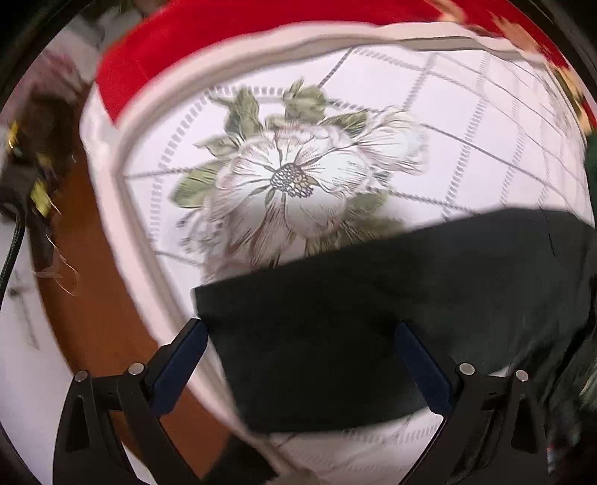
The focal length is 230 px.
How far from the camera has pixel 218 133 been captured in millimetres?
118

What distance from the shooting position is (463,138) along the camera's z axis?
0.391 ft

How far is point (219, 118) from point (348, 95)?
82 millimetres

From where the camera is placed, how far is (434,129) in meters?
0.120

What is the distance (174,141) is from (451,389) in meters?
0.189

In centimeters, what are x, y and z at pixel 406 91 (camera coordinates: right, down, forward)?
(7.6, -11.2, 11.8)

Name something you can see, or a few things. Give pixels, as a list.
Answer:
- flat black sleeve (373, 320)
- white flowered bedspread (298, 175)
- brown floor (97, 305)

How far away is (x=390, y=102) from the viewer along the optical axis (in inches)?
4.70

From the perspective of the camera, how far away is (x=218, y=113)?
11.8cm

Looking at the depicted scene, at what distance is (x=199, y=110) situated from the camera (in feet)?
0.385

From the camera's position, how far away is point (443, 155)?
0.397 ft

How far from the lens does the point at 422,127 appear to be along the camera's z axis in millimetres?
120

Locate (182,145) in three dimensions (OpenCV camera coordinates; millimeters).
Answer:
(-74, -67, 119)
